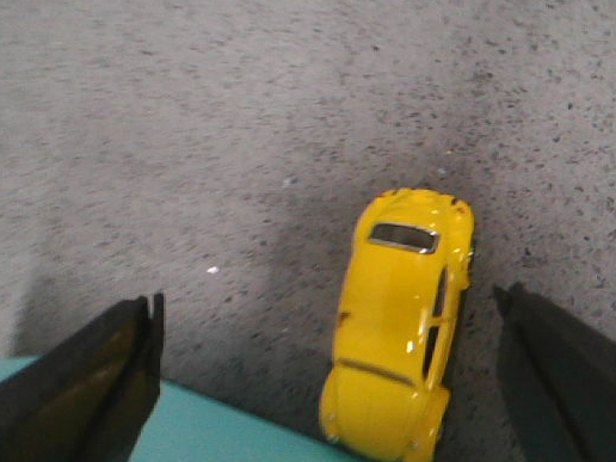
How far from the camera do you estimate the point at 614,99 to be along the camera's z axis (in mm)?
217

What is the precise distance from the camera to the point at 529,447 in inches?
3.76

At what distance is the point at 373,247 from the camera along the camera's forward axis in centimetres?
21.6

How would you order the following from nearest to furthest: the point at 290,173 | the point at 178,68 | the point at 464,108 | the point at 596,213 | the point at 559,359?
the point at 559,359 < the point at 596,213 < the point at 464,108 < the point at 290,173 < the point at 178,68

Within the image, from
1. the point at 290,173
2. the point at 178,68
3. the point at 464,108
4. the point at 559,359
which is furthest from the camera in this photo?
the point at 178,68

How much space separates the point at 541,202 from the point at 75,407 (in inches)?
7.57

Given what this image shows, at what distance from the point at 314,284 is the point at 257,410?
62 mm

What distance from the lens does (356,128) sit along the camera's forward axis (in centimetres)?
26.0

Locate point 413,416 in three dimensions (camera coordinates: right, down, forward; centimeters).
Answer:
(3.6, 6.4, 20.6)

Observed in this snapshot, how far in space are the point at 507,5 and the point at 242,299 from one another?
174 mm

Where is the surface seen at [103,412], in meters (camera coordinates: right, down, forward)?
(-0.030, 0.026, 0.089)

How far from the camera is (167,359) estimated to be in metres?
0.293

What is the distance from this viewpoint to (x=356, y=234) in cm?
22.7

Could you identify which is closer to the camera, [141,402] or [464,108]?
[141,402]

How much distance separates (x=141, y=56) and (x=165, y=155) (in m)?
0.059

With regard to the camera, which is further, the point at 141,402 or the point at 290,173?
the point at 290,173

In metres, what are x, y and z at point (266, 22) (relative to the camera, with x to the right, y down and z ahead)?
(-0.020, -0.103, 0.284)

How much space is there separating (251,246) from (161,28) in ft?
0.429

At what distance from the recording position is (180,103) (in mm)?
302

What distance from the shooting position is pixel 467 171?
0.782 feet

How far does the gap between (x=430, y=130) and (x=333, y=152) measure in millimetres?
45

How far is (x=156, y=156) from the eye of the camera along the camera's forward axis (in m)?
0.306

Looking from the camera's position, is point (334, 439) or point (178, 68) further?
point (178, 68)
